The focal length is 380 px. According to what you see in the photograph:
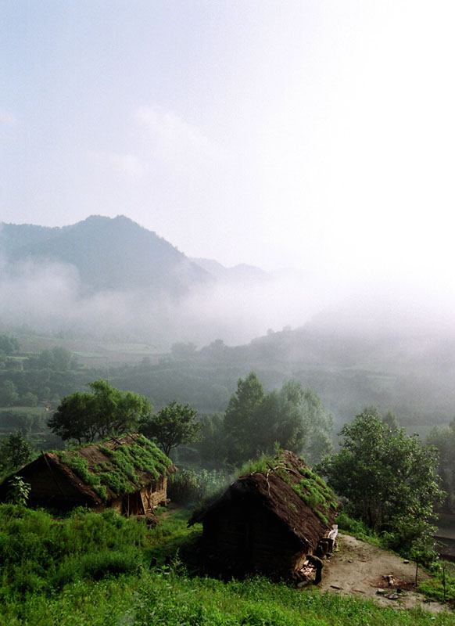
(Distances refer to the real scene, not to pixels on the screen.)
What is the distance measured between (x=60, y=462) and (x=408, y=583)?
15854 millimetres

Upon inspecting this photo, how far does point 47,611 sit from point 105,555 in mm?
3667

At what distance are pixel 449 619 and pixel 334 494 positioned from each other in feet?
40.4

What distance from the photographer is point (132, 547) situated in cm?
1372

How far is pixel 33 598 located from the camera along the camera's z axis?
30.2ft

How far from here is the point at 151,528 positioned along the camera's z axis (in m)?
18.5

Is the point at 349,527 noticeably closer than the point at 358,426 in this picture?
Yes

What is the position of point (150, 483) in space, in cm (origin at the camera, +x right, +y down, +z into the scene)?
(-501, 1105, 2464)

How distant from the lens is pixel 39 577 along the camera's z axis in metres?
10.5

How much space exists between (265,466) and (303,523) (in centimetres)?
261

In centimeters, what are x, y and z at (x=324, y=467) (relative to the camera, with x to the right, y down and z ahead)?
(654, 1046, 2569)

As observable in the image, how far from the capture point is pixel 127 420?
3709 cm

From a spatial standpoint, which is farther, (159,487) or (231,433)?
(231,433)

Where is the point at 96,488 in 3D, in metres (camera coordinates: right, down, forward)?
(-6.45, 8.65, 18.67)

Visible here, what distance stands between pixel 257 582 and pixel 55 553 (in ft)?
21.5

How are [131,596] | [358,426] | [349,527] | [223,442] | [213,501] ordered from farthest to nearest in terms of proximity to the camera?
[223,442], [358,426], [349,527], [213,501], [131,596]

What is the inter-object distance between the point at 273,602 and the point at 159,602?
4.11 meters

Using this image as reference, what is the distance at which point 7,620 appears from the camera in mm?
7977

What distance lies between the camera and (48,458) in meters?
18.7

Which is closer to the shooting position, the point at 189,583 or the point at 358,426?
the point at 189,583

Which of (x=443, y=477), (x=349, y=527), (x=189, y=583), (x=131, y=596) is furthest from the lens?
(x=443, y=477)

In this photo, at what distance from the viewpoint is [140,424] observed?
37062mm

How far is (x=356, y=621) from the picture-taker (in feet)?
31.3
